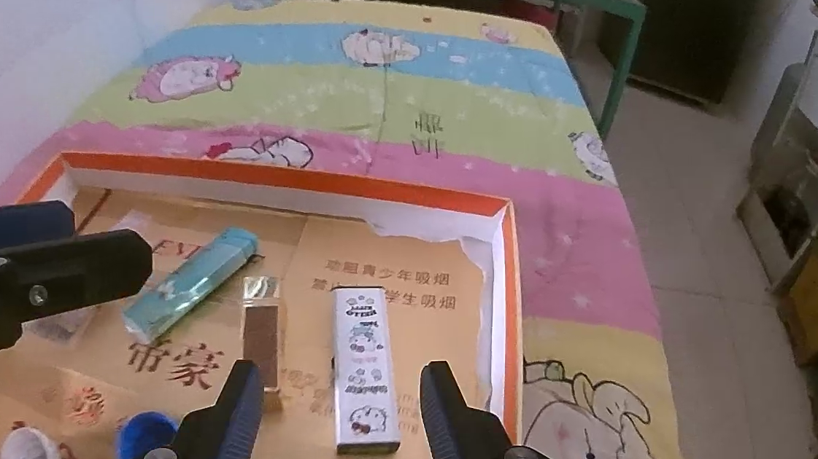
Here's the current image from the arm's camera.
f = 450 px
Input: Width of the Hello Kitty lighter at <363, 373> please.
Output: 0.9 inches
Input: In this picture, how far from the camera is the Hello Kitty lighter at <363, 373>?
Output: 7.1 inches
